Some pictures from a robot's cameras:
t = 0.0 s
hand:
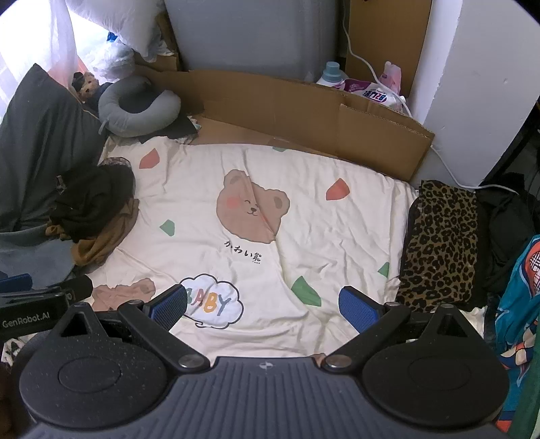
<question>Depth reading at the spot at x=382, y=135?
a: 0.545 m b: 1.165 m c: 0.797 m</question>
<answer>a: 0.545 m</answer>
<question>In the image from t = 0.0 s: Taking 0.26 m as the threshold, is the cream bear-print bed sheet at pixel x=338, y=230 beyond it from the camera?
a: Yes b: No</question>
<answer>a: Yes</answer>
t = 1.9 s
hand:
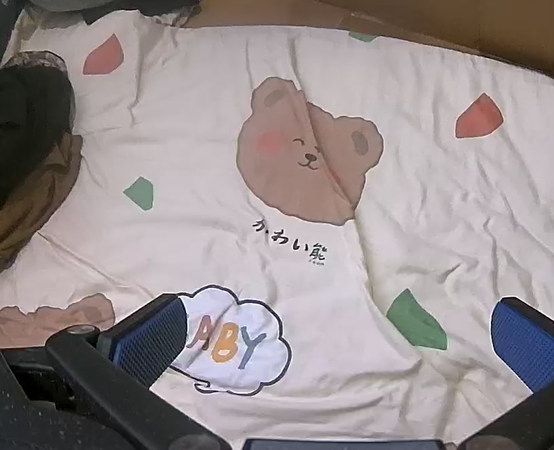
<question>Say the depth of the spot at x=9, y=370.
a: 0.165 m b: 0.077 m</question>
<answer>b: 0.077 m</answer>
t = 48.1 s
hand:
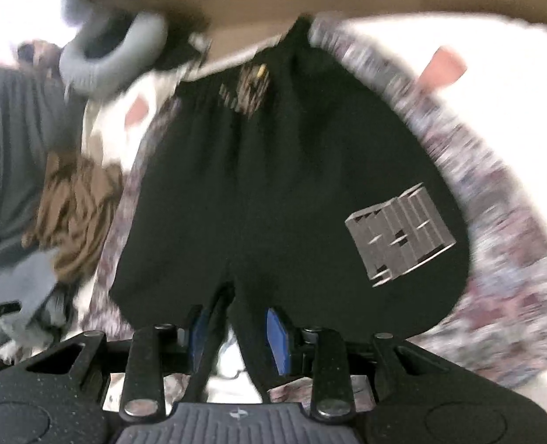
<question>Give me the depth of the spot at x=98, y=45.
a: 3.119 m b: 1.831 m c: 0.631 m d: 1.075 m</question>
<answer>c: 0.631 m</answer>
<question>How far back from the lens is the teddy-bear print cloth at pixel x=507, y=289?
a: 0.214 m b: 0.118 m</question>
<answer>a: 0.214 m</answer>
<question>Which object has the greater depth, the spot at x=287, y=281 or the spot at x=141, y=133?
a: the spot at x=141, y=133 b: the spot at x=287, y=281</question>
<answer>a: the spot at x=141, y=133</answer>
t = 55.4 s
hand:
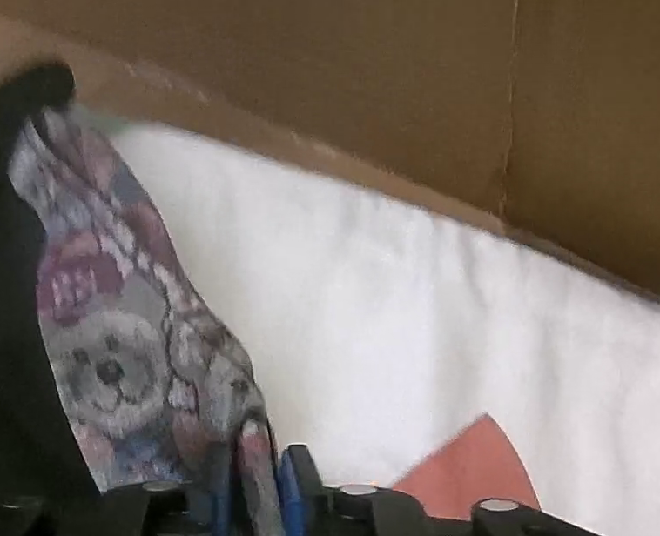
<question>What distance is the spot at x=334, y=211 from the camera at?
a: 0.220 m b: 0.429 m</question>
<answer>a: 0.220 m</answer>
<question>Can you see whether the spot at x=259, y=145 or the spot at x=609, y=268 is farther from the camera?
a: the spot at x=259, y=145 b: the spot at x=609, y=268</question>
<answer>a: the spot at x=259, y=145</answer>
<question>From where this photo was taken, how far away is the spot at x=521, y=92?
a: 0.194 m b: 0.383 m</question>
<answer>a: 0.194 m</answer>
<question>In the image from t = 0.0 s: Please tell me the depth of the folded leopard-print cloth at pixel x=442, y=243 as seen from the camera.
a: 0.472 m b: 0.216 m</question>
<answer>a: 0.472 m</answer>
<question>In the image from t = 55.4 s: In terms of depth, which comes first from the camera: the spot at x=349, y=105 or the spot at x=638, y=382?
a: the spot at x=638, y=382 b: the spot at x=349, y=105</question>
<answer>a: the spot at x=638, y=382</answer>
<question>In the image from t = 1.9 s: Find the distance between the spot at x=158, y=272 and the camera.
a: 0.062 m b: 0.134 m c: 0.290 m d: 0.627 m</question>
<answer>d: 0.627 m</answer>
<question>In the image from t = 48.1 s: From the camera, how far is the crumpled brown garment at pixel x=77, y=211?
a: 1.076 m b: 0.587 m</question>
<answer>b: 0.587 m</answer>
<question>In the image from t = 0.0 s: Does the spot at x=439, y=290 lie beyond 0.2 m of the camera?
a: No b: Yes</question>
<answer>b: Yes</answer>
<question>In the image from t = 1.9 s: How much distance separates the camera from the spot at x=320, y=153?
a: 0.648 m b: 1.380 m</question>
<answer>a: 0.648 m</answer>
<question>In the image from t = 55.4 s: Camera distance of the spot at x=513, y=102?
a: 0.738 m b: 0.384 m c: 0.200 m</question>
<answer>c: 0.200 m</answer>
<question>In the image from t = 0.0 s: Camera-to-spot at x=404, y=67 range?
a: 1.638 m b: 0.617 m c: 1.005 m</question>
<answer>b: 0.617 m</answer>
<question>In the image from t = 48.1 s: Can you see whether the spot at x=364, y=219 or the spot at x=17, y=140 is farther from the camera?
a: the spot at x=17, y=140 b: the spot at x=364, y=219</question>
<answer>a: the spot at x=17, y=140</answer>
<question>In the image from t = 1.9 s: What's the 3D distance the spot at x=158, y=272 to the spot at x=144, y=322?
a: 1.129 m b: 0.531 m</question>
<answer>b: 0.531 m</answer>
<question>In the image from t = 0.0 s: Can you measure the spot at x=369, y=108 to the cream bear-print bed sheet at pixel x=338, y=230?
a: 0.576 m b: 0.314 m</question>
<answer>b: 0.314 m</answer>
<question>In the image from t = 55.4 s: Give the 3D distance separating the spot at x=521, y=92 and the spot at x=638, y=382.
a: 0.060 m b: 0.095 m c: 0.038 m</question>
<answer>b: 0.095 m</answer>
